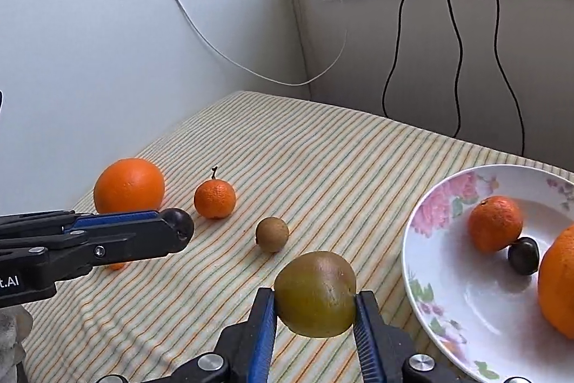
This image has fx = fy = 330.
toward the green-brown fruit at x=316, y=287, the camera-relative depth direction for the dark fruit at x=524, y=255: closer
Centring the dark fruit at x=524, y=255 horizontally in the photo means moving it to the left.
Carrying the dark fruit at x=524, y=255 to the green-brown fruit at x=316, y=287 means a horizontal move to the left in the frame.
Given the location of the dark fruit at x=524, y=255, the move that brings the flowered plate at x=475, y=309 there in camera terms is 0.035 meters right, 0.032 meters up and 0.001 meters back.
